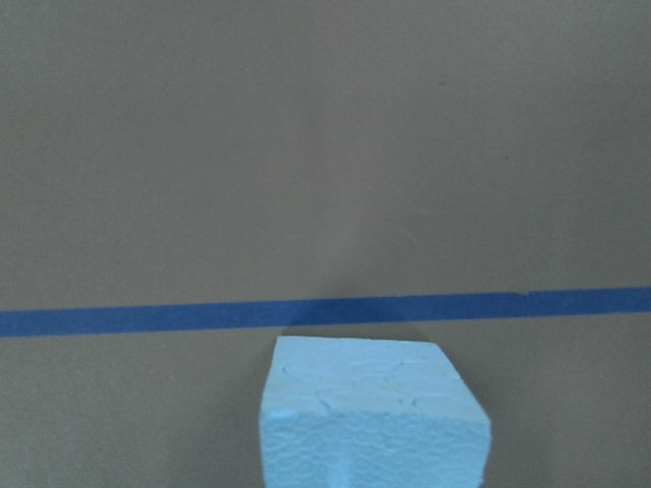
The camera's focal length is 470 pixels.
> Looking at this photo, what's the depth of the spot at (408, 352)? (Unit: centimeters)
Roughly 16.5 centimeters
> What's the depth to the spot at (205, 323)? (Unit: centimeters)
Roughly 17.6 centimeters
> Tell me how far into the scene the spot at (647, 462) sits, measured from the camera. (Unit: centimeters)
Roughly 18.8 centimeters
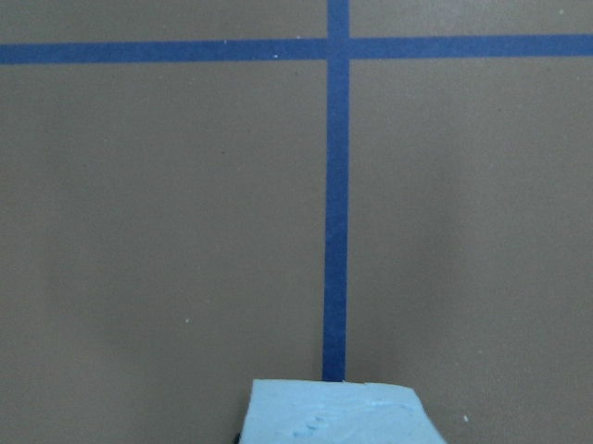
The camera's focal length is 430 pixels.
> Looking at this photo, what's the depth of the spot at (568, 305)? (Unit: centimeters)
Roughly 18.4 centimeters
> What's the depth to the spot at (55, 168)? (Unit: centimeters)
Roughly 19.8 centimeters
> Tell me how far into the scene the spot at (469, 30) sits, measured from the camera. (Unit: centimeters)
Roughly 19.1 centimeters
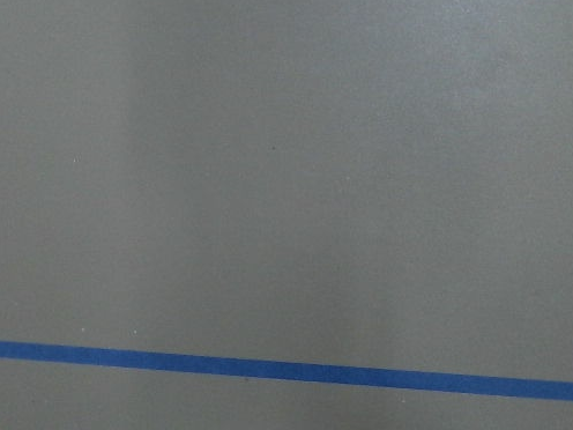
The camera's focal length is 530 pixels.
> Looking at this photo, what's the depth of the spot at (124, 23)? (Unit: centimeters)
Roughly 33.5 centimeters
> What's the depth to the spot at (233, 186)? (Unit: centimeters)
Roughly 31.9 centimeters
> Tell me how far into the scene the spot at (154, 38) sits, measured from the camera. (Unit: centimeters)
Roughly 33.1 centimeters
